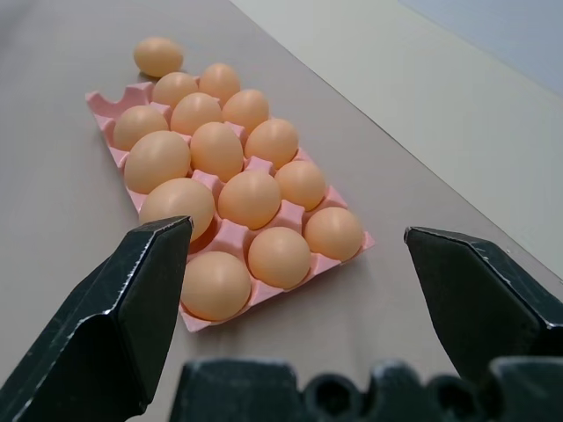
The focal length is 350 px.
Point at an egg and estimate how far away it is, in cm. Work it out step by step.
Location: (217, 285)
Edge pixels: (216, 251), (216, 320)
Size in the image = 320 - 251 = 69 px
Actual size ≈ 3.8 cm
Depth = focal length * actual size / size in the image = 350 * 3.8 / 69 = 19.3 cm
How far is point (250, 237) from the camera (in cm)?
22.5
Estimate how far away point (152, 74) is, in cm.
35.6
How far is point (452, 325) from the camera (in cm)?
8.0
